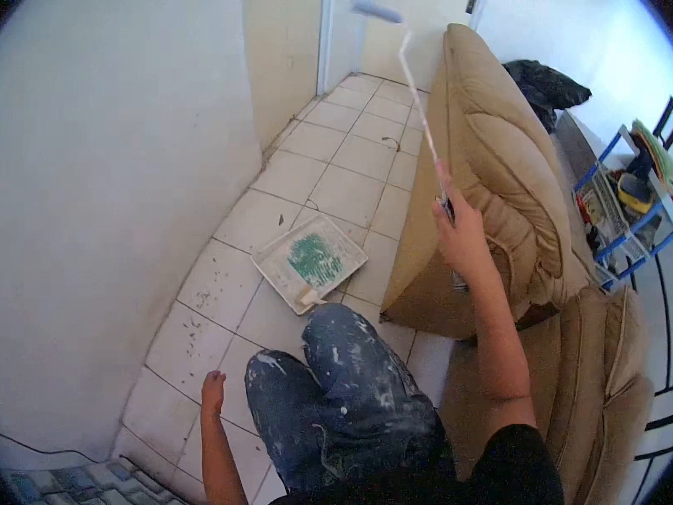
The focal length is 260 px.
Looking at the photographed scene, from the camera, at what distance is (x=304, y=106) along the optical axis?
1501mm

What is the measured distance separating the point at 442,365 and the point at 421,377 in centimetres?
10.0

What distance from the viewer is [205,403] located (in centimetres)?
44.6

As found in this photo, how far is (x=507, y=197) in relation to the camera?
0.308m

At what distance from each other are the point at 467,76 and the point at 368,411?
75.1cm

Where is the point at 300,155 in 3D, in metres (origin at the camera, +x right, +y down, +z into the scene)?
(-0.192, -0.516, 1.297)

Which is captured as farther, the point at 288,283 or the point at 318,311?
the point at 288,283

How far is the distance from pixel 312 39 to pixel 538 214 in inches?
64.47

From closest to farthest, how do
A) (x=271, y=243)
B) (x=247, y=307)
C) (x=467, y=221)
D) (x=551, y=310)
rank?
1. (x=467, y=221)
2. (x=551, y=310)
3. (x=247, y=307)
4. (x=271, y=243)

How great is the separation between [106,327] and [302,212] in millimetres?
945

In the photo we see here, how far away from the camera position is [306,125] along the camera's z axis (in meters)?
1.425

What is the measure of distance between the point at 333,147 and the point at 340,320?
3.602 ft

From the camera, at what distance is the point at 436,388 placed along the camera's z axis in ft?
2.759

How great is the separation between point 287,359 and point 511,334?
1.735 ft

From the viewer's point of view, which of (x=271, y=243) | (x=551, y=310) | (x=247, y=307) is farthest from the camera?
(x=271, y=243)

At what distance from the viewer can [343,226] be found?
1.075 meters

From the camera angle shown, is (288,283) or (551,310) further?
(288,283)

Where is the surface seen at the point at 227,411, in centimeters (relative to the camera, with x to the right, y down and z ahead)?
(-37.6, 55.5, 71.9)

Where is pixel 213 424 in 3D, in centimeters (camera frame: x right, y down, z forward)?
(-26.0, 36.8, 41.6)

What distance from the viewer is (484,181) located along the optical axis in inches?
12.89

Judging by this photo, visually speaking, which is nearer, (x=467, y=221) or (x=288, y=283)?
(x=467, y=221)

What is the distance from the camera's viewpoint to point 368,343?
0.500 metres

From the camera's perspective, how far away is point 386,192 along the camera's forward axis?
3.942 ft
